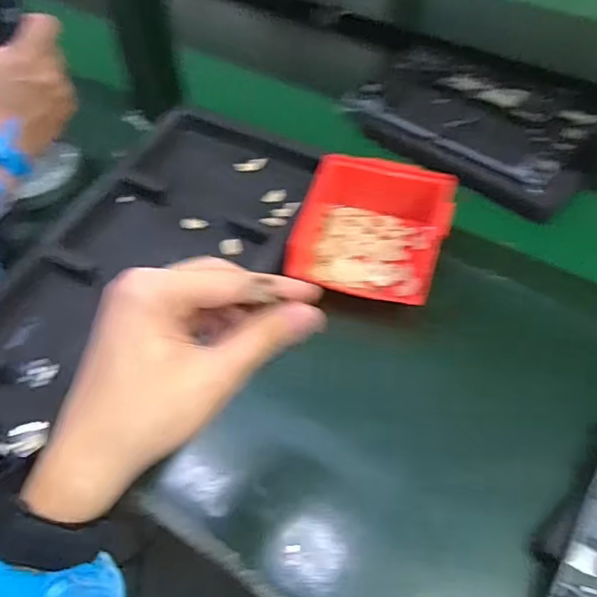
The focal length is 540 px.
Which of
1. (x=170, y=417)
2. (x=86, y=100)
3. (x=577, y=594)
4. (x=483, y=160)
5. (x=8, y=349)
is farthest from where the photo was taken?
(x=86, y=100)

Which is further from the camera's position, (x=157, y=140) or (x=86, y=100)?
(x=86, y=100)

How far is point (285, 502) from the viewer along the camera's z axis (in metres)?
0.472

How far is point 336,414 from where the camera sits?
0.493m

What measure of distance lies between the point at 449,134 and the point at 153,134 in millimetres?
338

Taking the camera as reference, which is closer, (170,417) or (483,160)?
(170,417)

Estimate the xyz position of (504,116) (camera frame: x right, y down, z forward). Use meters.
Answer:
(0.245, -0.215, 0.649)

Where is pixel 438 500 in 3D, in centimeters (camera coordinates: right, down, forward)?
(12.3, 17.7, 45.8)

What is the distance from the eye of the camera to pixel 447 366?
48.9 centimetres

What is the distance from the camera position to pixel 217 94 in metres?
0.658

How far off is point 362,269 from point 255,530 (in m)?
0.262

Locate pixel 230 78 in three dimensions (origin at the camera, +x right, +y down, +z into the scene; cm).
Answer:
(-8.1, -26.2, 66.0)

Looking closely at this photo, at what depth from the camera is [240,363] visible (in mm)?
271

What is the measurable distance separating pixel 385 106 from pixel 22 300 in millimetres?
456

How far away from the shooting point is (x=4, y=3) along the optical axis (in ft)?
1.647

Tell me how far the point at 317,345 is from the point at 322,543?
177 millimetres

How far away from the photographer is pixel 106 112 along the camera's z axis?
68.8 centimetres

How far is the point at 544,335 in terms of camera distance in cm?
49.0

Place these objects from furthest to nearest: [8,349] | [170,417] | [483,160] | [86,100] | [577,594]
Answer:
[86,100], [483,160], [8,349], [577,594], [170,417]

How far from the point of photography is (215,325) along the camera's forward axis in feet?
1.018

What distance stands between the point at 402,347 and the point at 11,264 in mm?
369

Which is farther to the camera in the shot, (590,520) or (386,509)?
(386,509)

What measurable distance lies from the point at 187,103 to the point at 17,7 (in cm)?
19.2
